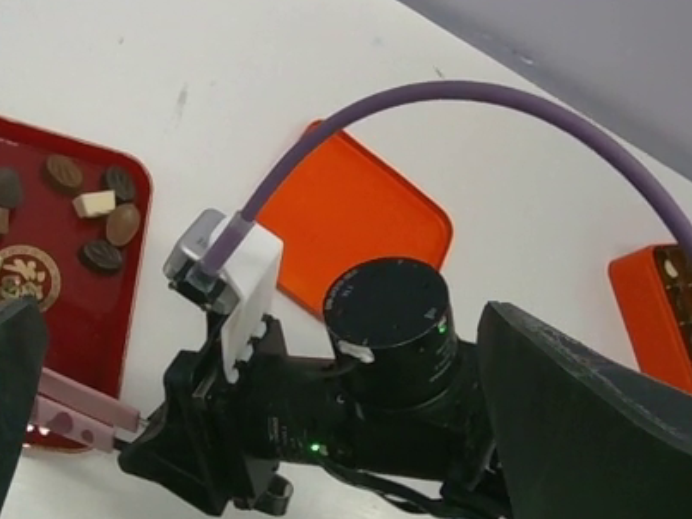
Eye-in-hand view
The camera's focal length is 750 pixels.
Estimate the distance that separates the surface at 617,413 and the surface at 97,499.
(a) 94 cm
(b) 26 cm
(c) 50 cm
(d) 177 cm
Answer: c
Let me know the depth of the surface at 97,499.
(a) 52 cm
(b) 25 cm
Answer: a
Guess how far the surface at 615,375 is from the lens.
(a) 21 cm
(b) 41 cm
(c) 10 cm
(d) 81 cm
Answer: c
